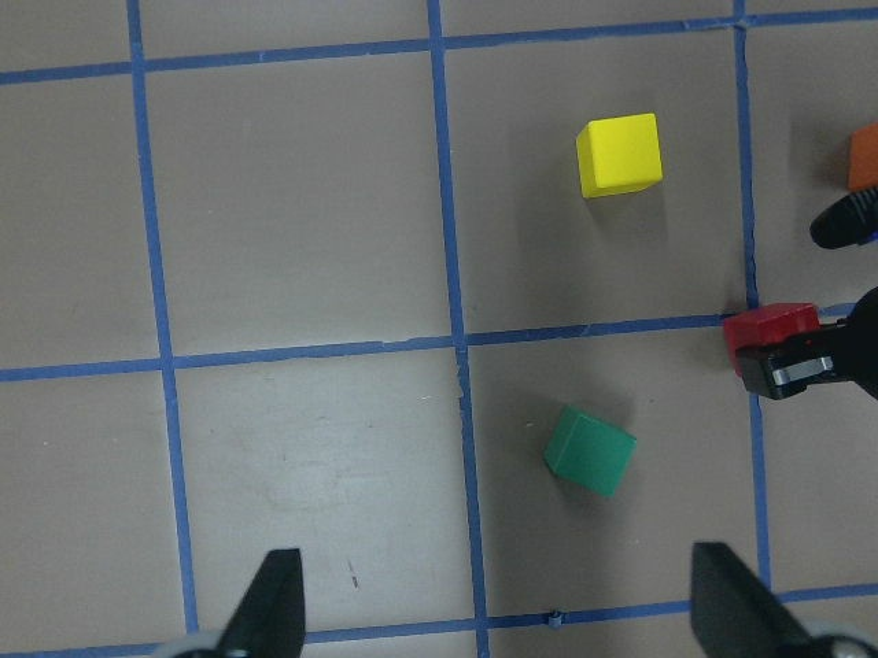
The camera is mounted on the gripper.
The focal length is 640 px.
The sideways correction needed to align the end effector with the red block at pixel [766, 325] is 22.3 centimeters right.
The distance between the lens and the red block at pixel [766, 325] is 46.9 centimeters.
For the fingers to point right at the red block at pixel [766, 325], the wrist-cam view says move up.
